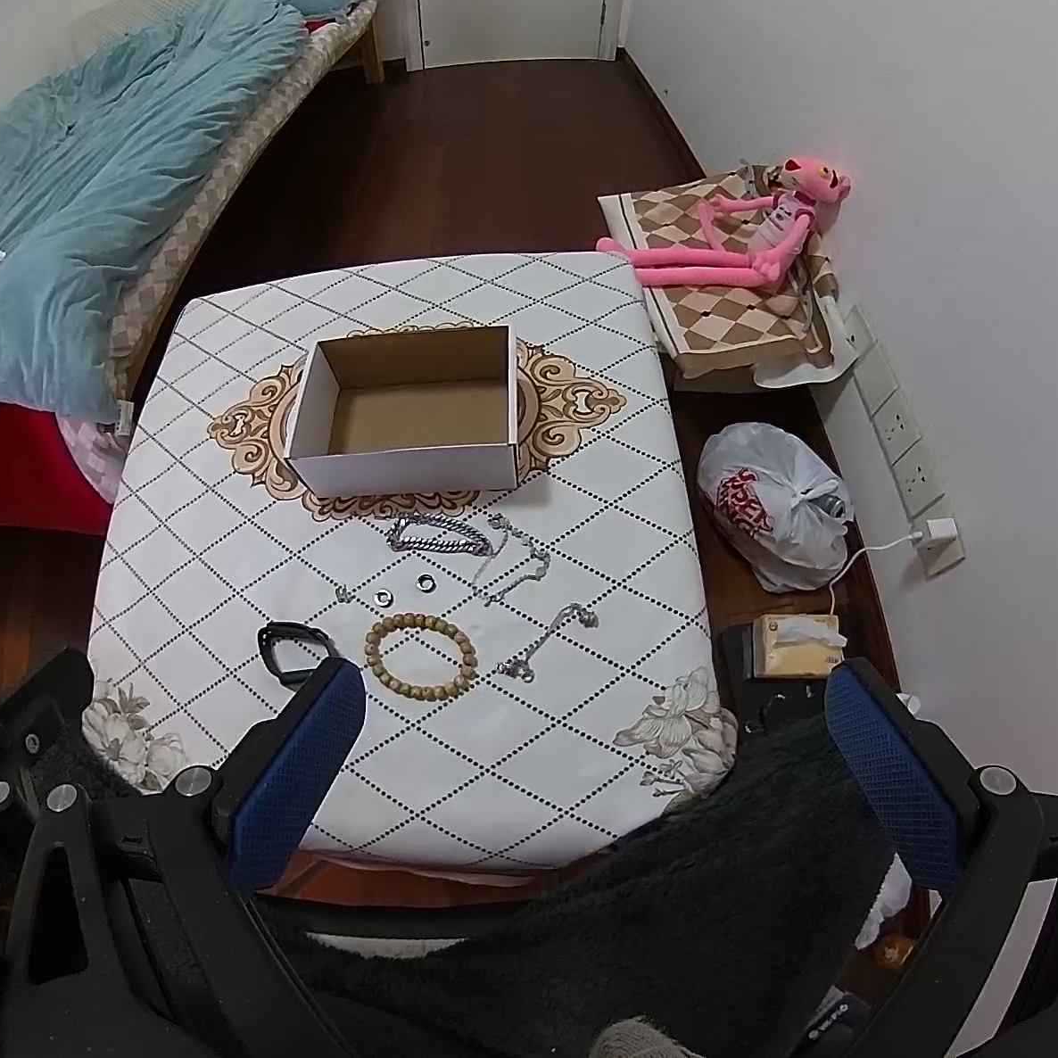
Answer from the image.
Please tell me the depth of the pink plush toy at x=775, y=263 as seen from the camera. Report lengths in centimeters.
78.7 centimeters or so.
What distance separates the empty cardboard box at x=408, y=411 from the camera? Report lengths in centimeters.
Its depth is about 48.1 centimeters.
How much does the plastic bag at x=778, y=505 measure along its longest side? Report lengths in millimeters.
I'd guess 319 millimeters.
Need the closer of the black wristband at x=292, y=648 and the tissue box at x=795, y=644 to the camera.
I'd say the black wristband.
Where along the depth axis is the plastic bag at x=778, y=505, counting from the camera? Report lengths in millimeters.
775 millimeters from the camera.
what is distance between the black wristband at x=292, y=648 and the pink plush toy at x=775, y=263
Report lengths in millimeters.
Close to 834 millimeters.
